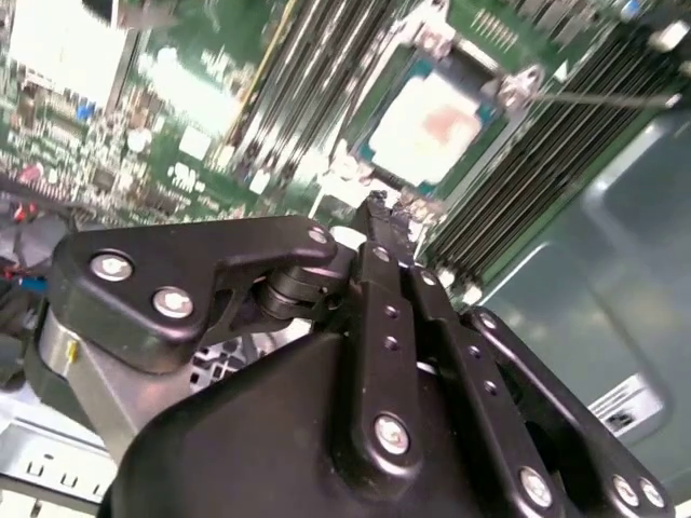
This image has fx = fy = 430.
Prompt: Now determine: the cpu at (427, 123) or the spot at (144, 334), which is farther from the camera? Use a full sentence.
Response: Of the cpu at (427, 123) and the spot at (144, 334), the one farther from the camera is the cpu at (427, 123).

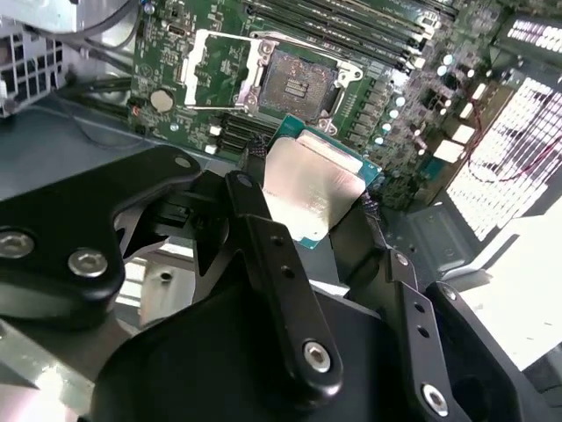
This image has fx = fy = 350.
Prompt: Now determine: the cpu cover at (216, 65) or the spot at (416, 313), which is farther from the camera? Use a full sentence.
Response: Of the cpu cover at (216, 65) and the spot at (416, 313), the one farther from the camera is the cpu cover at (216, 65).

